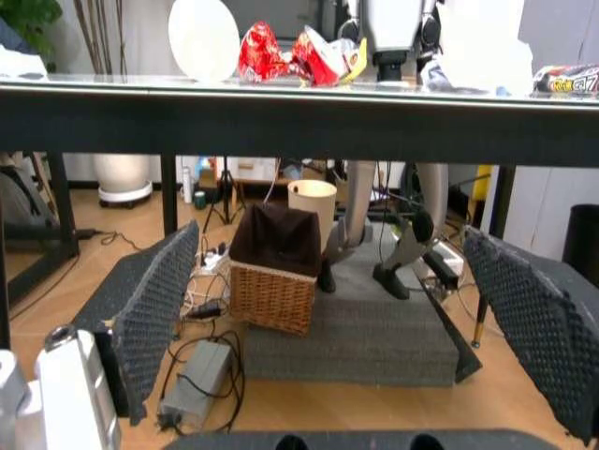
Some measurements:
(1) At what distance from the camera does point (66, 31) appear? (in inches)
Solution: 94.0
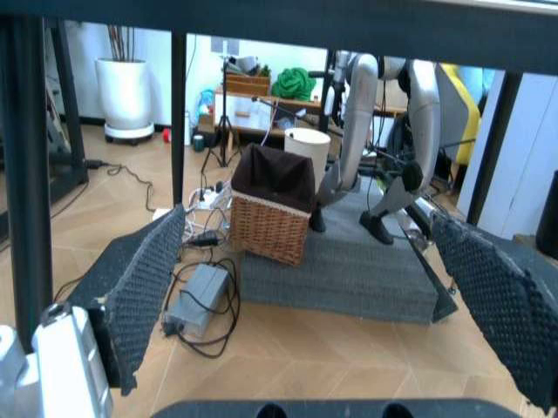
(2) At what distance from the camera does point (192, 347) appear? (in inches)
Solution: 35.9
